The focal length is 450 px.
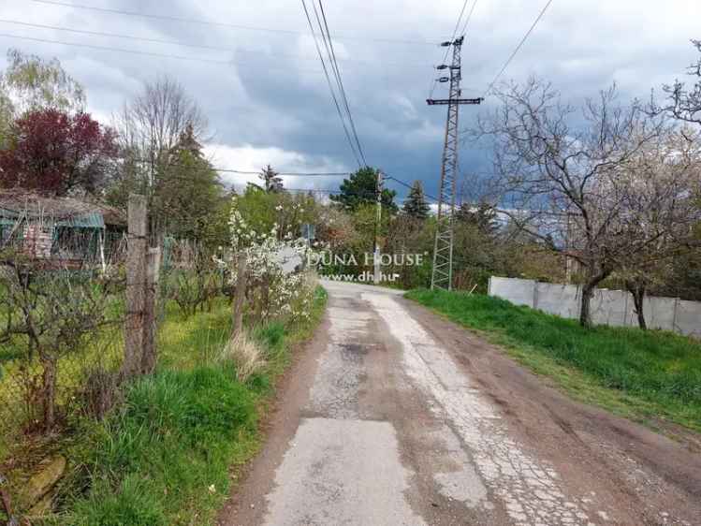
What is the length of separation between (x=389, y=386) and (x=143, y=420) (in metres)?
3.18

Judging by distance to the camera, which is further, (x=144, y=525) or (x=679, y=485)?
(x=679, y=485)

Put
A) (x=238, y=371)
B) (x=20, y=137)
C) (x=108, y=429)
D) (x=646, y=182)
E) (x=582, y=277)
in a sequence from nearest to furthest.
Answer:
(x=108, y=429), (x=238, y=371), (x=646, y=182), (x=582, y=277), (x=20, y=137)

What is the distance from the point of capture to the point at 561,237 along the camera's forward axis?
1118cm

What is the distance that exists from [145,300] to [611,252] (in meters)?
9.62

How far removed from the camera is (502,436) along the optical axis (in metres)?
4.35

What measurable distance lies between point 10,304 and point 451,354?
6.48m

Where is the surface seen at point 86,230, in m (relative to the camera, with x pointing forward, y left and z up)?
(13.21, 7.76, 0.95)

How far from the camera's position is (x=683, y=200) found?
368 inches

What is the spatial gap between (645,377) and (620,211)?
4257 mm

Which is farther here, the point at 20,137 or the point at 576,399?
the point at 20,137

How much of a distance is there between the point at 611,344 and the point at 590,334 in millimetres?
1524

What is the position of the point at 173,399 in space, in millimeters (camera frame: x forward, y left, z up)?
(3612, 1421, -1094)

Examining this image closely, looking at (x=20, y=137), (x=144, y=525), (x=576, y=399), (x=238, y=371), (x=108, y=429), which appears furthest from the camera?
(x=20, y=137)

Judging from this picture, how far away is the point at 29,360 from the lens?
3.33 meters

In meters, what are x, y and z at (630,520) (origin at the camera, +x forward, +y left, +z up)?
(3.05, -1.90, -1.75)

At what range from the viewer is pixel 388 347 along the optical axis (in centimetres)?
808

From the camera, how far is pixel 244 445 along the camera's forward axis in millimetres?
3755

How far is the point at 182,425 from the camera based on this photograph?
3.57 m

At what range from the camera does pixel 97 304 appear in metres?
3.57

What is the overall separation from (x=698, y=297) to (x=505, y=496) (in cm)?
1867

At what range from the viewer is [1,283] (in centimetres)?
370

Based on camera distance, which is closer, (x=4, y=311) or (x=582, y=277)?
(x=4, y=311)
